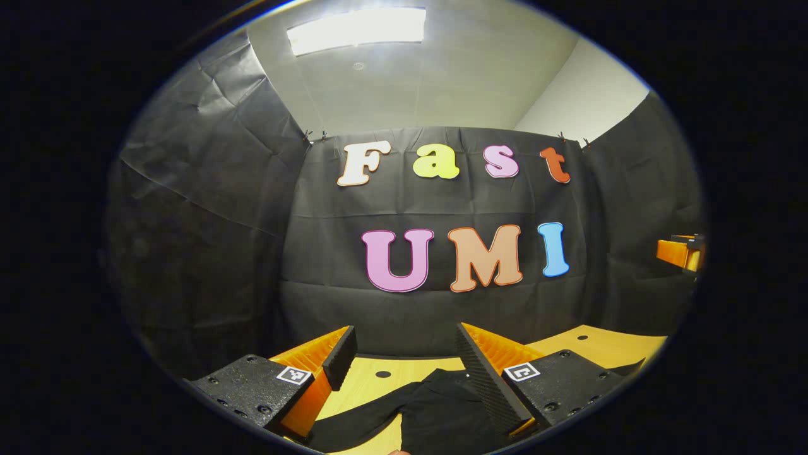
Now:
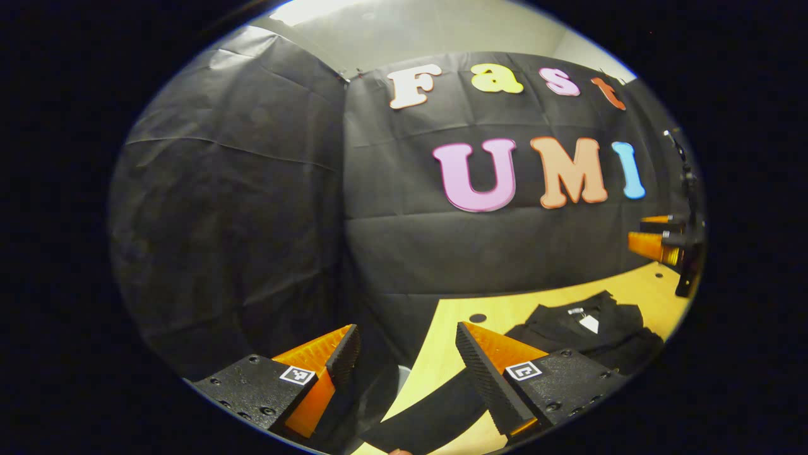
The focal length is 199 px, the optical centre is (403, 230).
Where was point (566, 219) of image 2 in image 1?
[476, 300]
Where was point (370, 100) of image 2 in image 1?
[323, 170]
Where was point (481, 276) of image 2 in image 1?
[391, 344]
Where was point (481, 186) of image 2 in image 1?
[398, 270]
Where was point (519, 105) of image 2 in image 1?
[450, 193]
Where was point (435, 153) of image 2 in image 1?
[364, 236]
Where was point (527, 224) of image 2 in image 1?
[437, 304]
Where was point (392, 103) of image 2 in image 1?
[339, 180]
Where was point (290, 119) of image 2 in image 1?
[249, 185]
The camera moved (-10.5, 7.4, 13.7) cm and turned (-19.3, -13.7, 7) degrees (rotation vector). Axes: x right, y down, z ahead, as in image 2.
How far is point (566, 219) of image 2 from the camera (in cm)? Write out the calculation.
In image 1: (476, 300)
Lens distortion: too large to triangulate
Estimated depth ≈ 55.2 cm
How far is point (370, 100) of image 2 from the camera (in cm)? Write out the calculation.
In image 1: (323, 170)
Lens distortion: too large to triangulate
Estimated depth ≈ 79.4 cm
